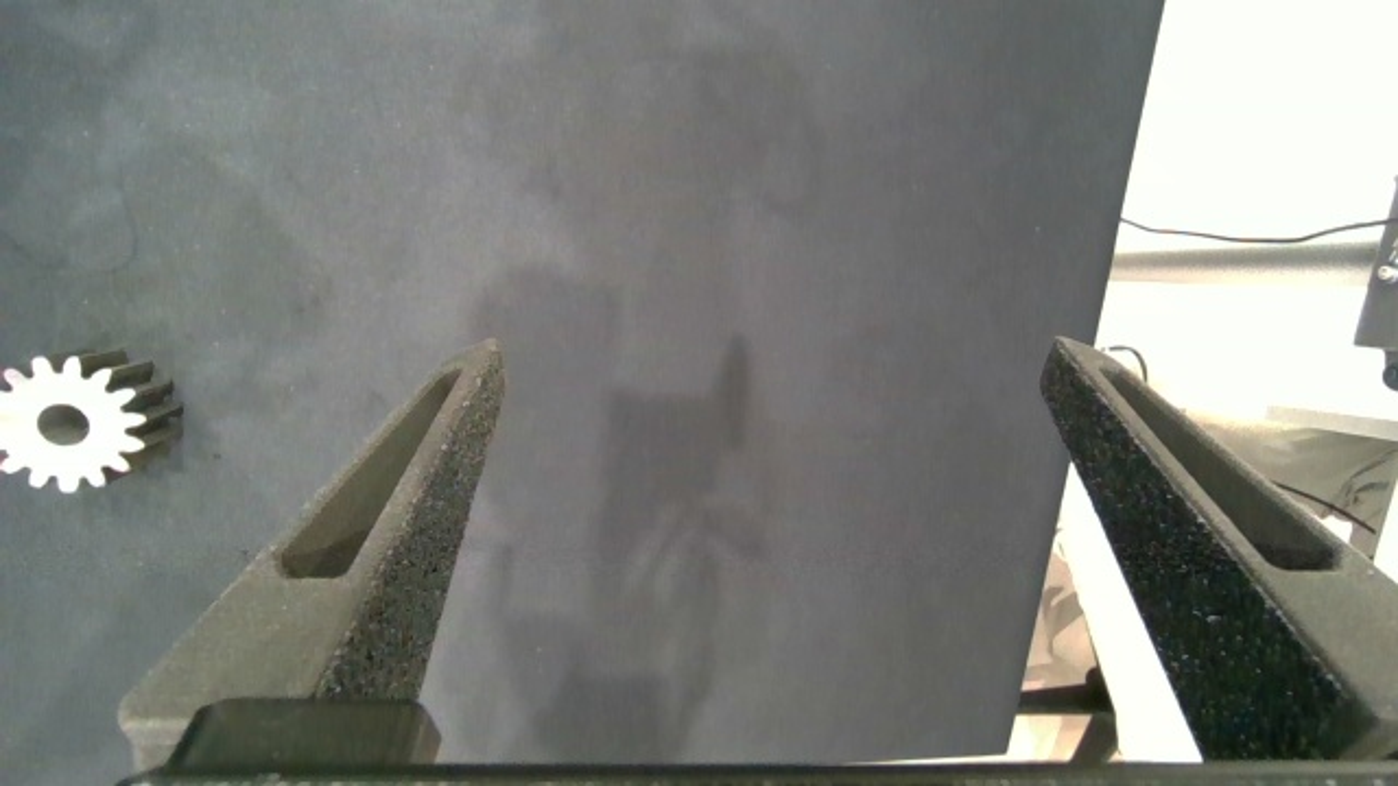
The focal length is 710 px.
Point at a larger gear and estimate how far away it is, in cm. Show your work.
Position in the image: (90, 413)
Endpoints: (90, 354), (90, 483)
Size in the image = 483 - 354 = 129 px
Actual size: about 4.8 cm
Depth = focal length * actual size / size in the image = 710 * 4.8 / 129 = 26.4 cm
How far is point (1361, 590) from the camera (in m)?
0.074
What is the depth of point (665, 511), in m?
0.350
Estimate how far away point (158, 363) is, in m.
0.286
